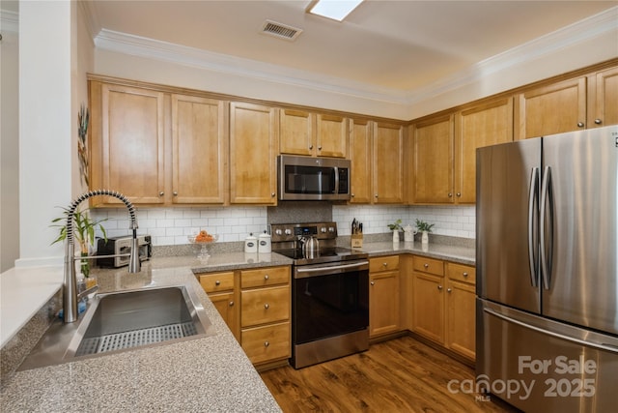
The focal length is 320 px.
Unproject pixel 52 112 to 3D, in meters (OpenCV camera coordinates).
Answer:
(-1.31, -0.48, 1.62)

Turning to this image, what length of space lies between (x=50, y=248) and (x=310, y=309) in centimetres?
184

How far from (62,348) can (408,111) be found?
404 cm

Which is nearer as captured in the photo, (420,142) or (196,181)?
(196,181)

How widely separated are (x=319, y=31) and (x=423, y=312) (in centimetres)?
272

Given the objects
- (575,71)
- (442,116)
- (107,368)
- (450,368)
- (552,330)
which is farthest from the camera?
(442,116)

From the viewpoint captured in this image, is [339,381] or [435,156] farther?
[435,156]

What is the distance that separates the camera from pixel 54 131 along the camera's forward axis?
1621 mm

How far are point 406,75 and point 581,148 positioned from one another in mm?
2125

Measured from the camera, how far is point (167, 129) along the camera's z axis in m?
2.54

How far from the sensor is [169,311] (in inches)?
69.6

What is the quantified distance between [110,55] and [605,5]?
12.2 feet

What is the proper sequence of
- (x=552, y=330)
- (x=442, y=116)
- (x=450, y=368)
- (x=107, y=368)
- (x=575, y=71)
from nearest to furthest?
(x=107, y=368) → (x=552, y=330) → (x=575, y=71) → (x=450, y=368) → (x=442, y=116)

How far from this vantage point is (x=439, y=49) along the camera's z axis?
290cm

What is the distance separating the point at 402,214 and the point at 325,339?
193cm

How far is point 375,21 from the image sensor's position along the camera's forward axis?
2.43 m

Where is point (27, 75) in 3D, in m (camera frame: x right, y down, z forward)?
(-1.40, -0.65, 1.58)

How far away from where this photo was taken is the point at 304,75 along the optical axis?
3.37 meters

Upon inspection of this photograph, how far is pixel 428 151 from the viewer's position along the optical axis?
3.42 m

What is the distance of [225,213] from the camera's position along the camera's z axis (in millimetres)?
3033

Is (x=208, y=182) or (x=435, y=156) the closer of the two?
(x=208, y=182)

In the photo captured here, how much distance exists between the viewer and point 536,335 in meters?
1.95

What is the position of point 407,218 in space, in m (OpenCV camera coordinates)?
(1.24, 0.15, 4.03)
